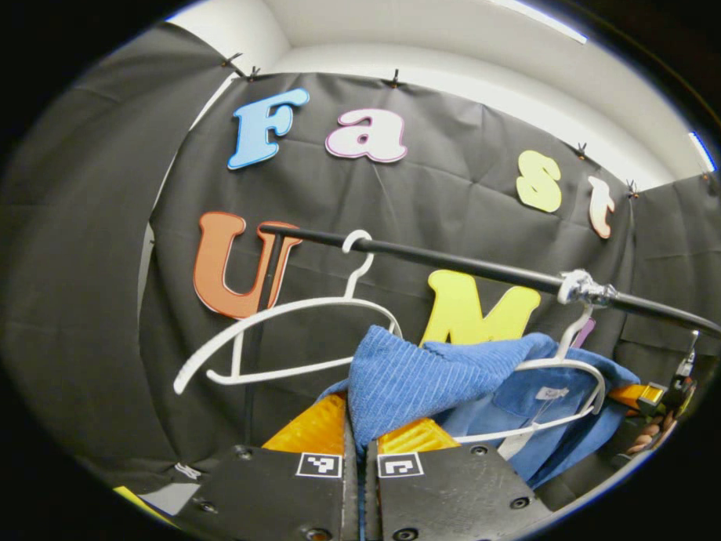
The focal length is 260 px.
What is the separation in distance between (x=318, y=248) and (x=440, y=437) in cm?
55.9

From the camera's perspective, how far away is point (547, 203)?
0.605 metres

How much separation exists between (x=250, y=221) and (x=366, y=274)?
34.9cm

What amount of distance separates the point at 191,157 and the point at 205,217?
0.843ft

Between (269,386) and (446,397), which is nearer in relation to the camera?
(446,397)

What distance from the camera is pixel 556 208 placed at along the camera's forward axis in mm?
603

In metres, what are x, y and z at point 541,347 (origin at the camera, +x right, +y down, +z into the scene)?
(0.147, 0.070, 0.155)

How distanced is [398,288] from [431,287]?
0.267 ft

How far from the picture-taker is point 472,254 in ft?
1.965

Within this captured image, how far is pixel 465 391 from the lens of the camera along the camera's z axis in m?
0.106

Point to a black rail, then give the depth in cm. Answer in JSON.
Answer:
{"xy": [488, 269], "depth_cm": 21.0}

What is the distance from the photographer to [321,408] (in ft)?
0.346

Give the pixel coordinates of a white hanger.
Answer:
[600, 386]

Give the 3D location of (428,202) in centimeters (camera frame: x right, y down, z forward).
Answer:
(17.8, -20.3, 62.0)

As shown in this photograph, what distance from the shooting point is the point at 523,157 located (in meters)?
0.610

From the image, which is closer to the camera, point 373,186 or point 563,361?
point 563,361

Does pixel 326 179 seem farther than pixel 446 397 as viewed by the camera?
Yes

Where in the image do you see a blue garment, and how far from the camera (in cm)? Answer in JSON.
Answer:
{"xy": [410, 379], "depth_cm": 11.0}

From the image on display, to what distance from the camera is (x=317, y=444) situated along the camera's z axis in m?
0.075

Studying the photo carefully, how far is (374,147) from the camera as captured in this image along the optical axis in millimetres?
625
